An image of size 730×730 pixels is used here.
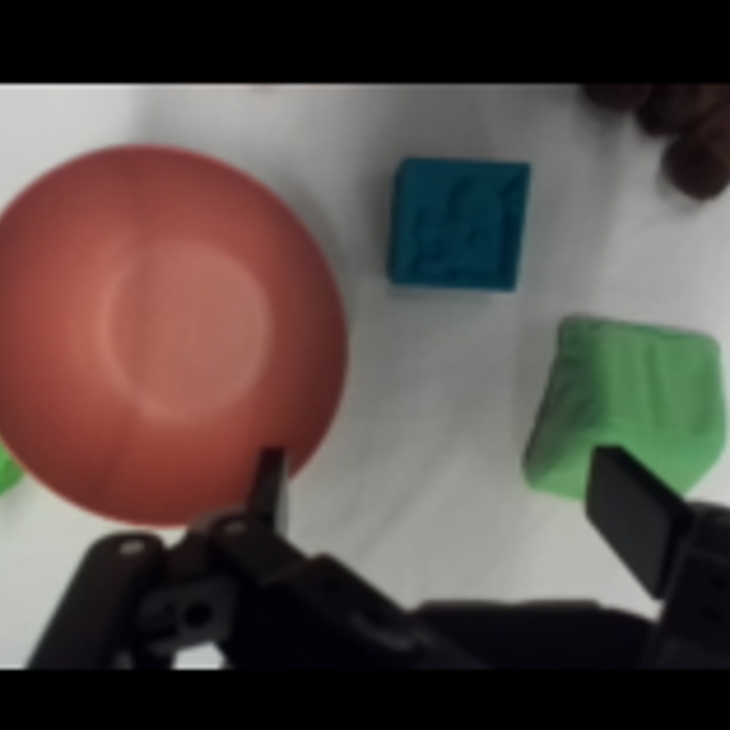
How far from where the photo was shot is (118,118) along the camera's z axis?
0.954 ft

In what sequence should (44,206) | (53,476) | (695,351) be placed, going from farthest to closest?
(695,351), (53,476), (44,206)

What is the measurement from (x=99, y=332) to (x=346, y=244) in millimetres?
145

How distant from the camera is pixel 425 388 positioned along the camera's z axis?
12.59 inches

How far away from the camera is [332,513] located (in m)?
0.334

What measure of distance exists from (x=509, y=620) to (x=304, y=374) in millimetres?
222

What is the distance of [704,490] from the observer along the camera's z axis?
330 mm

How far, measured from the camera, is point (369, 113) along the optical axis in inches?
11.50

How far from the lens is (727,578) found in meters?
0.084

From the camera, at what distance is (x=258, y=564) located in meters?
0.094

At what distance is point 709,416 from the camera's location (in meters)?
0.280

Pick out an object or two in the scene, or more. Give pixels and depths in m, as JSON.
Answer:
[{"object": "tabletop", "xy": [425, 378], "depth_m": 0.319}, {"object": "pink bowl", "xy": [155, 327], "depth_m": 0.310}, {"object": "green triangle", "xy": [634, 397], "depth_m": 0.280}]

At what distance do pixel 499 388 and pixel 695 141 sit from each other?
0.150m

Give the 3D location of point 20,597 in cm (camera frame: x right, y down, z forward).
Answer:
(-21.9, 14.8, 34.3)

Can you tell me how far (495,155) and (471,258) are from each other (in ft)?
0.243

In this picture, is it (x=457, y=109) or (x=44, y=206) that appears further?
(x=457, y=109)

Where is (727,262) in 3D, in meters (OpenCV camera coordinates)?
(0.191, -0.054, 0.308)

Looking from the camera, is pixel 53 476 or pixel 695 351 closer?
pixel 53 476
